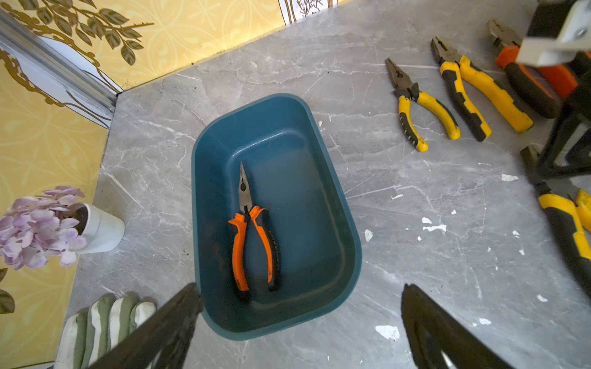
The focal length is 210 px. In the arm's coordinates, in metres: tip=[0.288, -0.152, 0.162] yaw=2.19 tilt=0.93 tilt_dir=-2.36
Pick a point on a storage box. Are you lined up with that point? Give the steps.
Storage box: at (205, 197)
Going straight down, the gripper lands at: (327, 288)
Gap right in the picture ≈ -0.141 m
Gap up in the picture ≈ 0.097 m
Picture right, in the arm's axes = (cos(yaw), sin(yaw)) = (cos(2.19), sin(2.19)) = (-0.580, 0.814)
Picture up, in the arm's axes = (-sin(yaw), cos(yaw)) = (-0.814, -0.580)
Move = gap right × picture right + gap up × picture up = -0.141 × (-0.580, 0.814) + 0.097 × (-0.814, -0.580) = (0.003, -0.171) m
New position = tip + move = (0.288, -0.152) + (0.003, -0.171) = (0.291, -0.323) m
Length of the move = √(0.003² + (-0.171)²) = 0.171 m
Lined up (within 0.02 m)? 0.171 ≥ 0.02, so no
